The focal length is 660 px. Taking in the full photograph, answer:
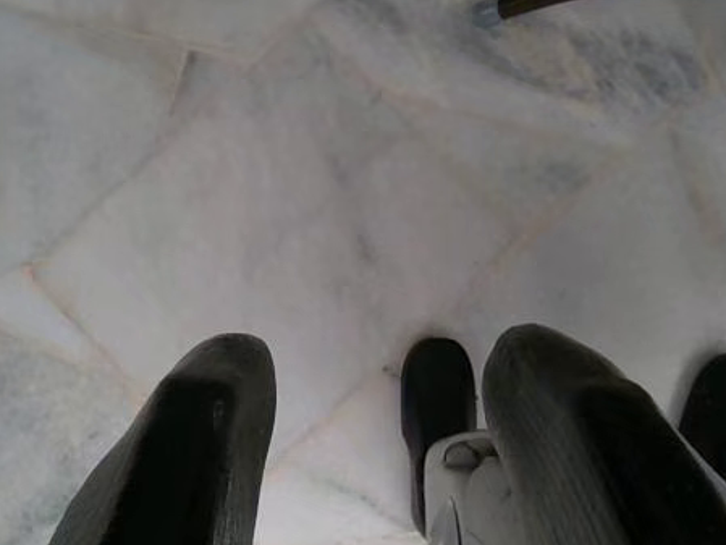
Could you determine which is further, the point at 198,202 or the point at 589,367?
the point at 198,202

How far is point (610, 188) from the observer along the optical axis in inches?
26.80

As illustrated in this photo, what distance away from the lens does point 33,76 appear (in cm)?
68.8

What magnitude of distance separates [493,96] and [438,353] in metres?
0.269

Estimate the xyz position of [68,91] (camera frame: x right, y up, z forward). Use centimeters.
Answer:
(-30.8, 18.9, 68.6)

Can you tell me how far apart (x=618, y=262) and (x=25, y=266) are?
0.608 m

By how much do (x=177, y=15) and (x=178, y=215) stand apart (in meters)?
0.211

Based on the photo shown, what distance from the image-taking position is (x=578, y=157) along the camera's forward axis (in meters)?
0.683

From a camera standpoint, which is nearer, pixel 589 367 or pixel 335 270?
pixel 589 367

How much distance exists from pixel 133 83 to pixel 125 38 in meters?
0.049

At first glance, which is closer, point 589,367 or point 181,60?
point 589,367

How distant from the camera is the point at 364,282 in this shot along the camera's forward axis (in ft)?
2.191

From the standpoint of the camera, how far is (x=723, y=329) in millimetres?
670

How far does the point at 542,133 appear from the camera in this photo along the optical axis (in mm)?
685

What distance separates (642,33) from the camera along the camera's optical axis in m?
0.700

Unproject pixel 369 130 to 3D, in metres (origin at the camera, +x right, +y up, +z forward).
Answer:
(0.006, 0.144, 0.684)

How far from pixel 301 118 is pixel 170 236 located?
0.593 ft

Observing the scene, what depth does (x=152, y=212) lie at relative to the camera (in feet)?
2.212

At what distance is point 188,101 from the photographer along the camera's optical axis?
2.248 feet

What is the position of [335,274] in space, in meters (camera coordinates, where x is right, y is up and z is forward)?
(-0.028, -0.003, 0.669)

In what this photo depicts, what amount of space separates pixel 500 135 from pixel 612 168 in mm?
118
